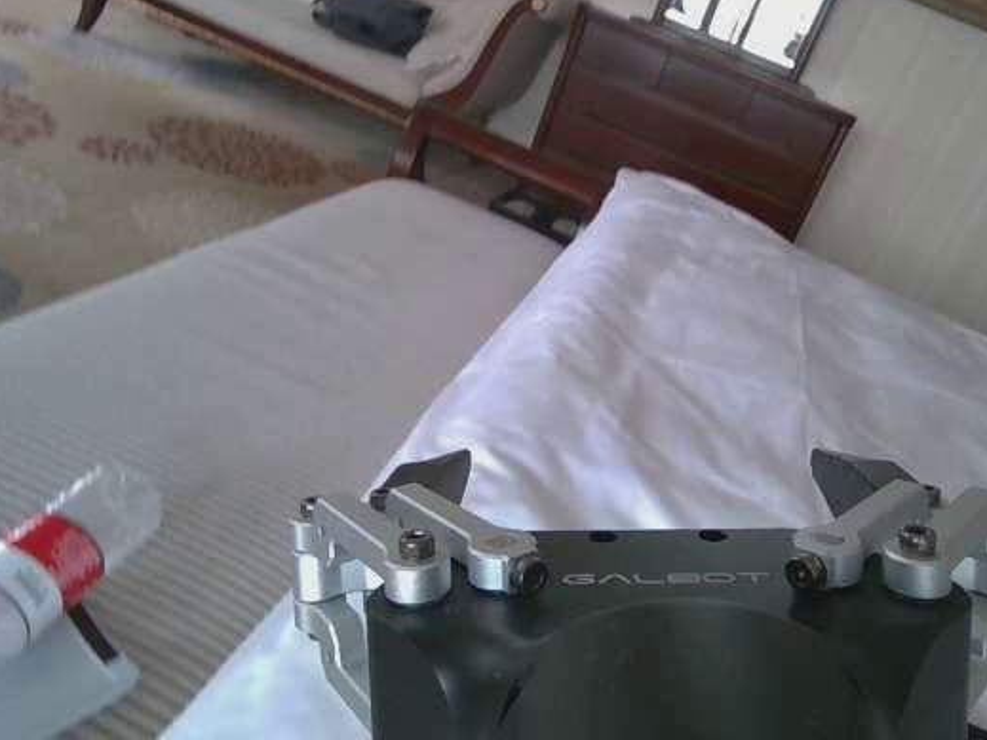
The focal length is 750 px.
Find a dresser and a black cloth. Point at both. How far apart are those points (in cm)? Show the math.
Dresser: pixel (643, 97), depth ≈ 297.5 cm
Black cloth: pixel (364, 16), depth ≈ 295.2 cm
Gap in the image plane ≈ 115.1 cm
Depth gap = 297.5 - 295.2 = 2.3 cm
Total distance = sqrt(gap in the image plane^2 + depth gap^2) = sqrt(115.1^2 + 2.3^2) = 115.1 cm
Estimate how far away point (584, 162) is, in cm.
310.6
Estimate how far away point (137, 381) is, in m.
0.73
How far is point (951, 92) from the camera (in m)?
3.20
